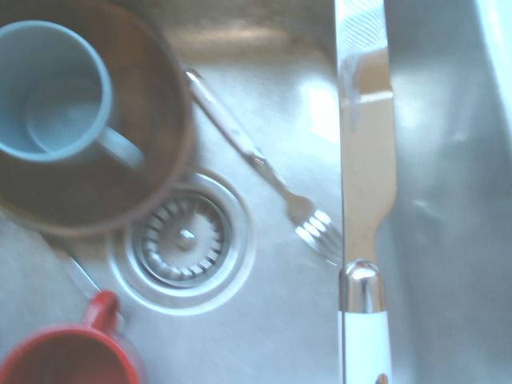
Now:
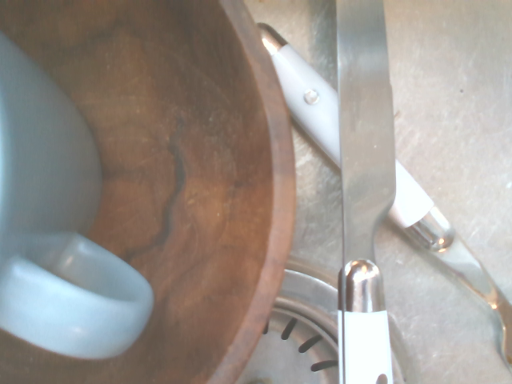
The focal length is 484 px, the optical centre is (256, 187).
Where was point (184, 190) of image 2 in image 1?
[155, 132]
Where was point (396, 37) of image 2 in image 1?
[249, 78]
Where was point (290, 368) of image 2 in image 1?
[197, 218]
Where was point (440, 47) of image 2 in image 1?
[267, 84]
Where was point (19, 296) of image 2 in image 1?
[108, 136]
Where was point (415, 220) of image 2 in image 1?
[250, 151]
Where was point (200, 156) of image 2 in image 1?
[163, 119]
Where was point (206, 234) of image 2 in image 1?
[163, 150]
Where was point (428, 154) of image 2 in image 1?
[260, 127]
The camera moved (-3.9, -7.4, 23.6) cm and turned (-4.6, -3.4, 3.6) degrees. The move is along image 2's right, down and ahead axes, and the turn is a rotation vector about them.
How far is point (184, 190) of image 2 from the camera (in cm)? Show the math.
Same point in image 1: (155, 132)
Lens distortion: small
Corrected for the turn = (155, 132) rotated by (4.6, 3.4, -3.6) degrees = (179, 99)
Parallax in y = 99 − 190 = -91 px
Pixels from centre = 99 − 187 = -88 px
Depth = (focal length × move down − pixels from centre × move ahead) / parallax = (484 × (-7.4) − (-88) × 23.6) / (-91) = (-3581.6 − (-2076.8)) / (-91) = -1504.8 / (-91) = 16.5 cm
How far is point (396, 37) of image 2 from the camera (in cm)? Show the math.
Same point in image 1: (249, 78)
Lens distortion: small
Corrected for the turn = (249, 78) rotated by (4.6, 3.4, -3.6) degrees = (270, 36)
Parallax in x = 270 − 396 = -126 px
Pixels from centre = 270 − 256 = 14 px
Depth = (focal length × move right − pixels from centre × move ahead) / parallax = (484 × (-3.9) − 14 × 23.6) / (-126) = (-1887.6 − 330.4) / (-126) = -2218 / (-126) = 17.6 cm
